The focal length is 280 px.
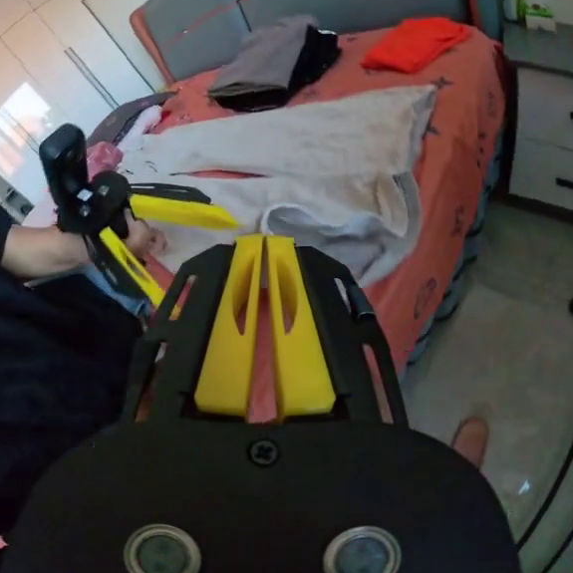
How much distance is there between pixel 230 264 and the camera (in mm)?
99

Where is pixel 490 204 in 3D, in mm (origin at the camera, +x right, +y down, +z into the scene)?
(759, -262, 862)

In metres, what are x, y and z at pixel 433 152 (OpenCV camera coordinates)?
(0.236, -0.196, 0.376)

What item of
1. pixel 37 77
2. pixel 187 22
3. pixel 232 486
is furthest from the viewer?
pixel 37 77

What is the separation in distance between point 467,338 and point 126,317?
876 millimetres

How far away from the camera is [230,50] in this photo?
1.11 m

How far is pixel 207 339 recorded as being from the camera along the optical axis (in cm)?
7.6

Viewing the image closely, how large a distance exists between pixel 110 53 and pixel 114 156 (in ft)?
7.06

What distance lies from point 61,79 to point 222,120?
2555mm

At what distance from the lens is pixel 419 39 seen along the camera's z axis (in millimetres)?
477

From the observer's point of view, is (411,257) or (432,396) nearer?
(411,257)

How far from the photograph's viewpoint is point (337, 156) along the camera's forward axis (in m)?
0.44

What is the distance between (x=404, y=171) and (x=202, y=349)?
362 millimetres

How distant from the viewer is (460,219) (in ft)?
1.50

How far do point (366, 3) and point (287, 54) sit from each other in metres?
0.41

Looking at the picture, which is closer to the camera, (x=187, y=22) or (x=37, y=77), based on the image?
(x=187, y=22)

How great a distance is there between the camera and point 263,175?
51.1cm

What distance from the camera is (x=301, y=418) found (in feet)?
0.21

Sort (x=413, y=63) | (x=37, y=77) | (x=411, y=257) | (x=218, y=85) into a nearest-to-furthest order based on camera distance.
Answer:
(x=411, y=257), (x=413, y=63), (x=218, y=85), (x=37, y=77)

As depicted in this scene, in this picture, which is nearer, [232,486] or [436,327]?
[232,486]

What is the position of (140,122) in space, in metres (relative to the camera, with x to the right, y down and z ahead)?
(-0.696, -0.765, 1.069)

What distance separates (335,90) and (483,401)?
0.91 meters

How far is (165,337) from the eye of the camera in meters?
0.07
